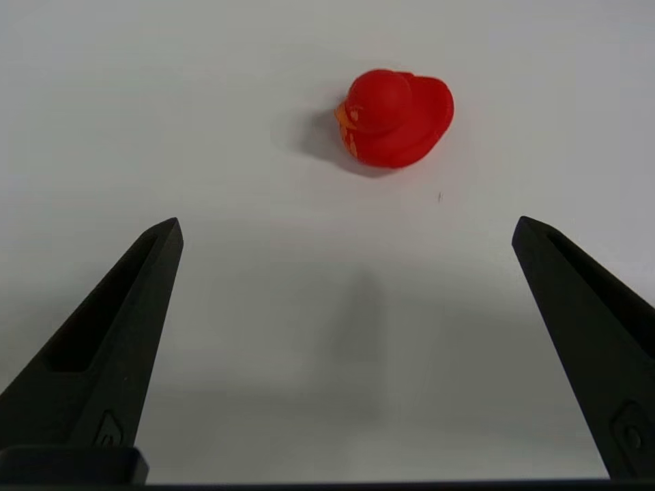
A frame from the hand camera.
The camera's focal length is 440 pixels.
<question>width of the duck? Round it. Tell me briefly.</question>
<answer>I'd estimate 0.05 m.</answer>
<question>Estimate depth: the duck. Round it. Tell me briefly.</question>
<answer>Its depth is about 0.18 m.</answer>
